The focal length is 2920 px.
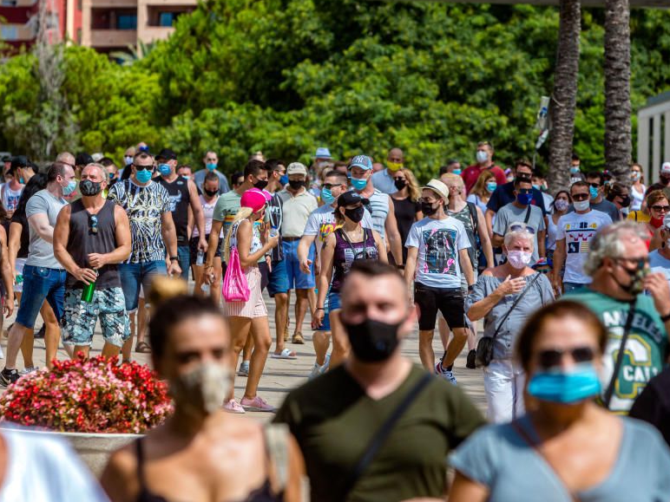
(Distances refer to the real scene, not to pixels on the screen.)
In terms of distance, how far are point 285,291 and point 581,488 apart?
21.1m

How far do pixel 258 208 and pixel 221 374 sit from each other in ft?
47.5

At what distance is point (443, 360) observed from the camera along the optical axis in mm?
24079

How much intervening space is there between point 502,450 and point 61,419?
9078 mm

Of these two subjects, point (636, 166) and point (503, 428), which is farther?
point (636, 166)

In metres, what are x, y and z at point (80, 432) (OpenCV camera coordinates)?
(-1.46, 1.04, 16.72)

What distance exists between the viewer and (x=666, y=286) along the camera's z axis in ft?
36.1

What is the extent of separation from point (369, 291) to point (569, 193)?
2300cm

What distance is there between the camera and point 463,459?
793cm

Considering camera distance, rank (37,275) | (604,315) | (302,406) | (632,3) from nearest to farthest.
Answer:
(302,406) < (604,315) < (37,275) < (632,3)

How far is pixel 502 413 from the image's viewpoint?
56.0 ft

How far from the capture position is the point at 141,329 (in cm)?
2848

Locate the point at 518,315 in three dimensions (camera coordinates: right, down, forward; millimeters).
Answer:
(1067, 373, 16950)

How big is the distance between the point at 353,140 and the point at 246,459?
213 ft

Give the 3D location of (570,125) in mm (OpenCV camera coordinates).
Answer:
(3390, -1811, 41944)

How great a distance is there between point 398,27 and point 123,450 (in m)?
68.3

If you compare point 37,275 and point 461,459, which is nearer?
point 461,459

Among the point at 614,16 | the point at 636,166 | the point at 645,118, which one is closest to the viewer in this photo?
the point at 614,16

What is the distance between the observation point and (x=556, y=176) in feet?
133

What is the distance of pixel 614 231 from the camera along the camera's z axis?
11.5 m

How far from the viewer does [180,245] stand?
33259 millimetres

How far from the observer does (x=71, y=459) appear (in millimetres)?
6896

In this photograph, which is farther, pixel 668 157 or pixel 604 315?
pixel 668 157
